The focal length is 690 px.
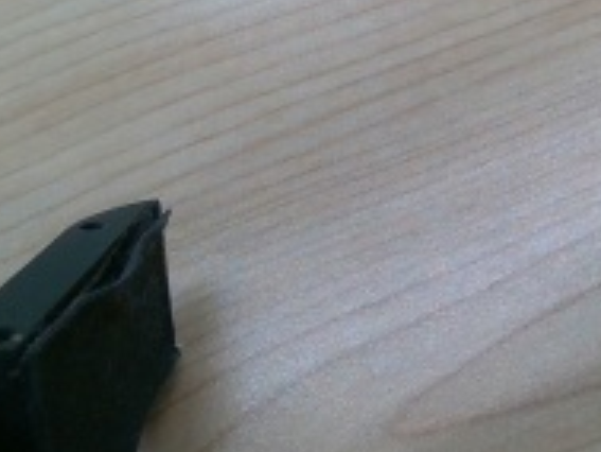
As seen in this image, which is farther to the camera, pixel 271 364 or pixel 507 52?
pixel 507 52

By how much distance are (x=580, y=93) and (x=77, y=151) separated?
90 mm

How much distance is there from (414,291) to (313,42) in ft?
0.17

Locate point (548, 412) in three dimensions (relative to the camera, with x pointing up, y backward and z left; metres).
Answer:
(-0.027, -0.097, -0.036)

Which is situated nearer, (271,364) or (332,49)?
(271,364)

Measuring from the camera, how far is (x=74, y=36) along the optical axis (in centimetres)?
13.7

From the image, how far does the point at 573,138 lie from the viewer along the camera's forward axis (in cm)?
11.7

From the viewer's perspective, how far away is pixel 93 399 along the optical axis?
0.243 feet

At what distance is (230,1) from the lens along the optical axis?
0.14 m

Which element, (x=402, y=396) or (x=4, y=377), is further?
(x=402, y=396)

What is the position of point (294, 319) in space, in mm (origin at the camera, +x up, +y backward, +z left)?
(-15, -107, 1)

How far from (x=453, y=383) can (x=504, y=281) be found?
1.8cm

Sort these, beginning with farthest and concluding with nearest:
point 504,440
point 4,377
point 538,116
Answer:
point 538,116
point 504,440
point 4,377

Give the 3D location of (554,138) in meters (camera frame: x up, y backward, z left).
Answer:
(0.015, -0.117, -0.045)

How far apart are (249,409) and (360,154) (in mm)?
46

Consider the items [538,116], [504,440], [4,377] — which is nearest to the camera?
[4,377]

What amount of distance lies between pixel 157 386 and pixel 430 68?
0.07m

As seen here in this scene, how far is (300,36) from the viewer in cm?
13.2

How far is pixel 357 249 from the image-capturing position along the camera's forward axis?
0.366ft

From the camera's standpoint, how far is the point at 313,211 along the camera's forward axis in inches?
4.54

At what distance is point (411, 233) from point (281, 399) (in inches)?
1.31

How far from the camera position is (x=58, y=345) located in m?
0.07

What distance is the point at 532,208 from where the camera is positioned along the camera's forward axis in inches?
4.39
